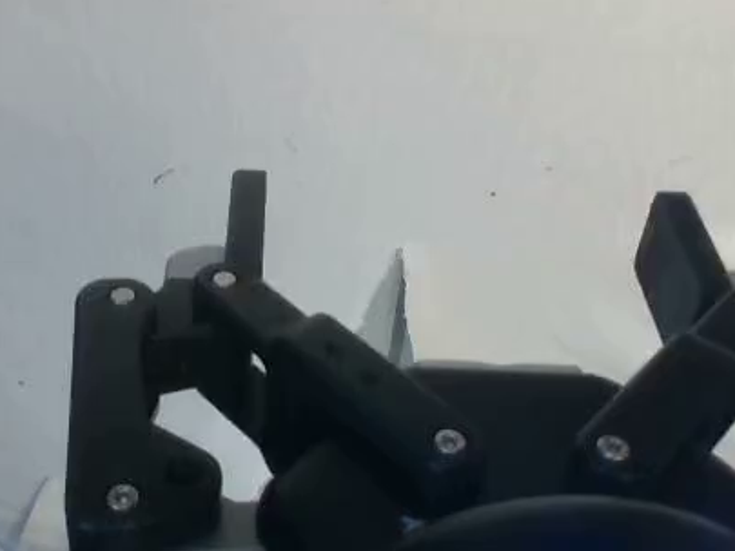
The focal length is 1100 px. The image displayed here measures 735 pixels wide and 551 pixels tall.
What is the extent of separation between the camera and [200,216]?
2.206 feet

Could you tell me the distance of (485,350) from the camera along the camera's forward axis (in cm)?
75.2

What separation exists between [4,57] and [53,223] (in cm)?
11.4

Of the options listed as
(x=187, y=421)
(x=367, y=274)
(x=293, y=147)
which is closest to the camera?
(x=293, y=147)

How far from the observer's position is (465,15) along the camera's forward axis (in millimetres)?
590

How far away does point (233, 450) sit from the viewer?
0.81 meters

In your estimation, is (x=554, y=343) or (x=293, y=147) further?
(x=554, y=343)

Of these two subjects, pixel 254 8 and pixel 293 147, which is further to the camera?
pixel 293 147

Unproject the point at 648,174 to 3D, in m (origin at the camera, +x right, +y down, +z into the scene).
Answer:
(0.164, -0.058, 0.662)

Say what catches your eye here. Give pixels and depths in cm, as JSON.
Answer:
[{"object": "white cloth", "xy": [454, 28], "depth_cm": 59.5}]

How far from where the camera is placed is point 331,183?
659 millimetres

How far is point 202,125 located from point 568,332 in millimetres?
285

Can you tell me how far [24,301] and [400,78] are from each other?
0.951 ft

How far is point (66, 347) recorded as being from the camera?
0.74m

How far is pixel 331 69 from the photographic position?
1.996ft

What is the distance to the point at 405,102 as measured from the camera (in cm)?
62.4

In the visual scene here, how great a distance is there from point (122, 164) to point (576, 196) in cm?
26.9

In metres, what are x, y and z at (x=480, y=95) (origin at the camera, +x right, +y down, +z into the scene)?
(0.062, -0.099, 0.623)
